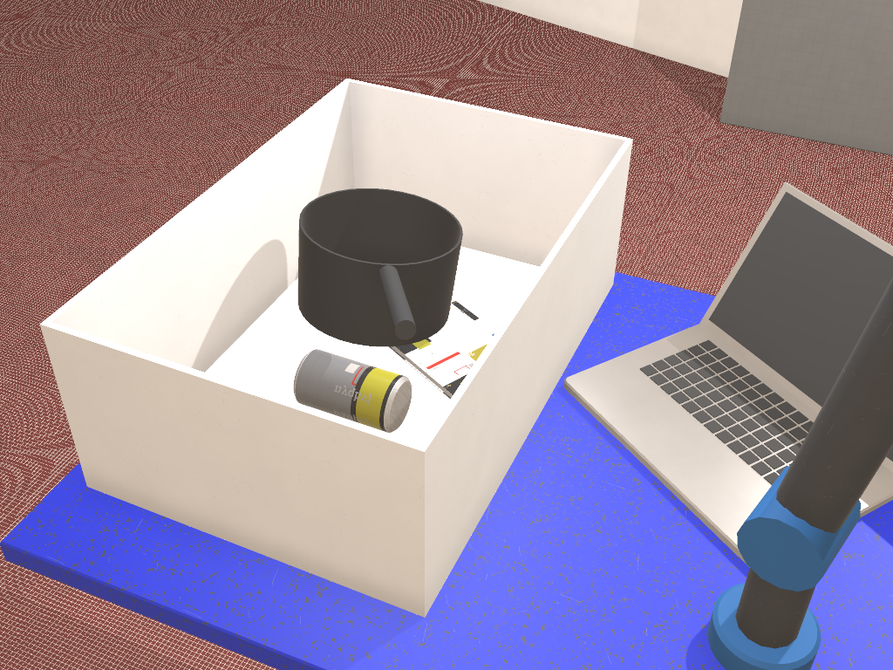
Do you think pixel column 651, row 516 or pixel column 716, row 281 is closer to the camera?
Pixel column 651, row 516.
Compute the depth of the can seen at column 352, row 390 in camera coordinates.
About 1.15 m.
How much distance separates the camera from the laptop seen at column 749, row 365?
About 1.27 m.
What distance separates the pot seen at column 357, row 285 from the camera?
About 1.21 m.
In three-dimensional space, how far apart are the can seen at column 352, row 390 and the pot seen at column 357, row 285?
About 0.13 m.
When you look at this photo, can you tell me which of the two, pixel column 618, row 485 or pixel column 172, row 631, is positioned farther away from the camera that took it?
Pixel column 172, row 631.
